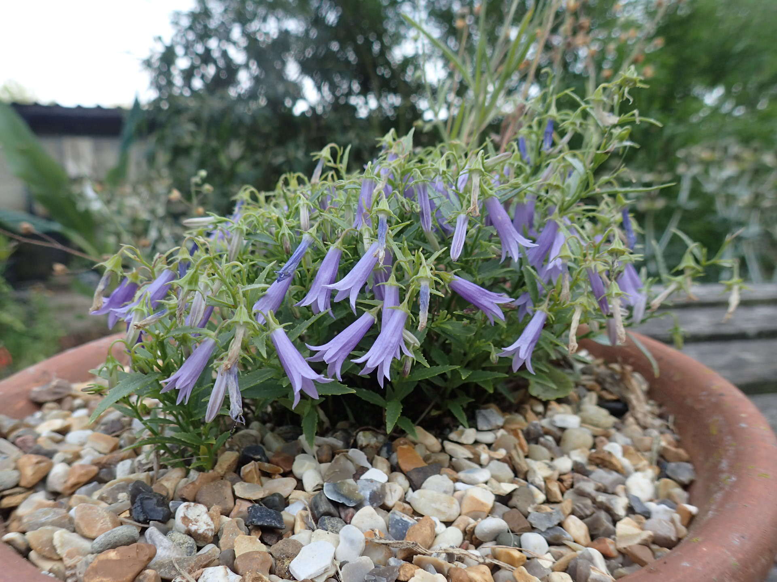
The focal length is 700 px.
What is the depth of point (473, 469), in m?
0.294
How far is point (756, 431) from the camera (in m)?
0.294
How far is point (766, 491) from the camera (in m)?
0.256
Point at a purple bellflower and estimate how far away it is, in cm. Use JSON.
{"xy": [385, 348], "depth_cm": 22.9}
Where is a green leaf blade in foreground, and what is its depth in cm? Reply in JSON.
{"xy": [124, 391], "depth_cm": 24.4}
